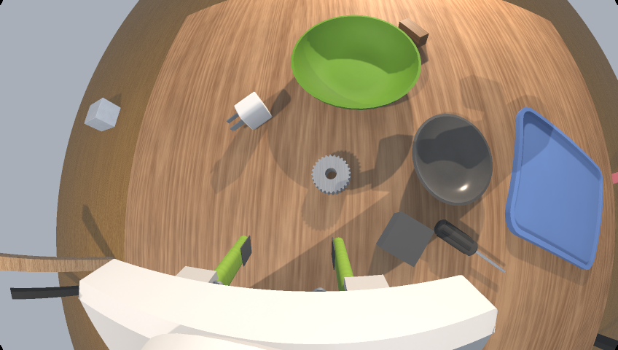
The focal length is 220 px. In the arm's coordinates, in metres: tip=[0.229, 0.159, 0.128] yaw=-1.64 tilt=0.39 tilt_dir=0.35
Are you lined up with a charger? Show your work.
Charger: at (250, 112)
Going straight down, the gripper lands at: (314, 236)
Error right in the picture ≈ -0.066 m
Error up in the picture ≈ 0.131 m
Picture right, in the arm's axes = (cos(yaw), sin(yaw)) = (cos(-1.64), sin(-1.64)) = (-0.069, -0.998)
Picture up, in the arm's axes = (-sin(yaw), cos(yaw)) = (0.998, -0.069)
Move = error right × picture right + error up × picture up = -0.066 × (-0.069, -0.998) + 0.131 × (0.998, -0.069) = (0.135, 0.057) m
New position = tip + move = (0.229, 0.159) + (0.135, 0.057) = (0.364, 0.216) m
Length of the move = √(0.135² + 0.057²) = 0.147 m
Lined up (within 0.02 m)? 0.147 ≥ 0.02, so no
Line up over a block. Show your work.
Block: at (405, 238)
Going straight down, the gripper lands at: (314, 236)
Error right in the picture ≈ 0.085 m
Error up in the picture ≈ 0.000 m
Picture right, in the arm's axes = (cos(yaw), sin(yaw)) = (cos(-1.64), sin(-1.64)) = (-0.069, -0.998)
Picture up, in the arm's axes = (-sin(yaw), cos(yaw)) = (0.998, -0.069)
Move = error right × picture right + error up × picture up = 0.085 × (-0.069, -0.998) + 0.000 × (0.998, -0.069) = (-0.006, -0.085) m
New position = tip + move = (0.229, 0.159) + (-0.006, -0.085) = (0.223, 0.074) m
Length of the move = √((-0.006)² + (-0.085)²) = 0.085 m
Lined up before the move (within 0.02 m)? 0.085 ≥ 0.02, so no
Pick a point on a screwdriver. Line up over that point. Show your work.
Screwdriver: at (460, 240)
Going straight down, the gripper lands at: (314, 236)
Error right in the picture ≈ 0.150 m
Error up in the picture ≈ -0.010 m
Picture right, in the arm's axes = (cos(yaw), sin(yaw)) = (cos(-1.64), sin(-1.64)) = (-0.069, -0.998)
Picture up, in the arm's axes = (-sin(yaw), cos(yaw)) = (0.998, -0.069)
Move = error right × picture right + error up × picture up = 0.150 × (-0.069, -0.998) + (-0.010) × (0.998, -0.069) = (-0.020, -0.149) m
New position = tip + move = (0.229, 0.159) + (-0.020, -0.149) = (0.209, 0.010) m
Length of the move = √((-0.020)² + (-0.149)²) = 0.150 m
Lined up before the move (within 0.02 m)? 0.150 ≥ 0.02, so no
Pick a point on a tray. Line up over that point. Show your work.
Tray: at (541, 192)
Going straight down, the gripper lands at: (314, 236)
Error right in the picture ≈ 0.304 m
Error up in the picture ≈ 0.031 m
Picture right, in the arm's axes = (cos(yaw), sin(yaw)) = (cos(-1.64), sin(-1.64)) = (-0.069, -0.998)
Picture up, in the arm's axes = (-sin(yaw), cos(yaw)) = (0.998, -0.069)
Move = error right × picture right + error up × picture up = 0.304 × (-0.069, -0.998) + 0.031 × (0.998, -0.069) = (0.010, -0.306) m
New position = tip + move = (0.229, 0.159) + (0.010, -0.306) = (0.239, -0.147) m
Length of the move = √(0.010² + (-0.306)²) = 0.306 m
Lined up before the move (within 0.02 m)? 0.306 ≥ 0.02, so no
